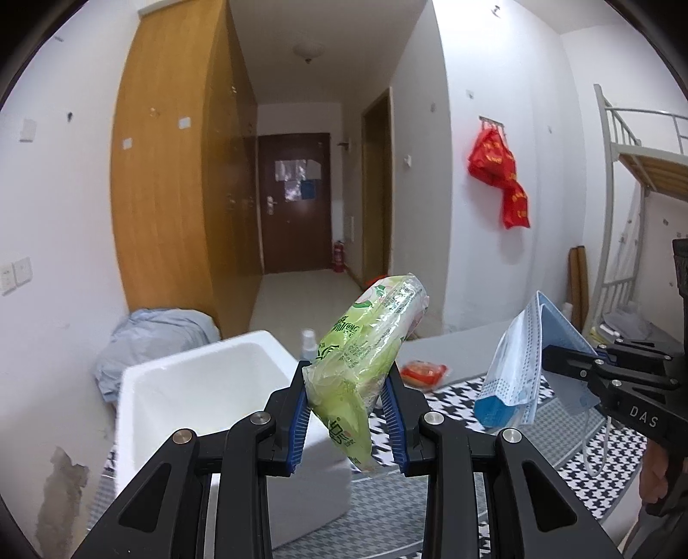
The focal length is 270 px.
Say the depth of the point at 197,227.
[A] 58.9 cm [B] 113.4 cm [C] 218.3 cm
B
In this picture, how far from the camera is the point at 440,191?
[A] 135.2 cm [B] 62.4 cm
A
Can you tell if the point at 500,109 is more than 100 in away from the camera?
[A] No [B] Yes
A
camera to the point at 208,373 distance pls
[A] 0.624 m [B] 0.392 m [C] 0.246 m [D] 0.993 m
C
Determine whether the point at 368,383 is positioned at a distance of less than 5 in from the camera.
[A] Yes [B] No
A
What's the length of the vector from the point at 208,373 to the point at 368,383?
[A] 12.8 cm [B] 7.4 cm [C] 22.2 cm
C
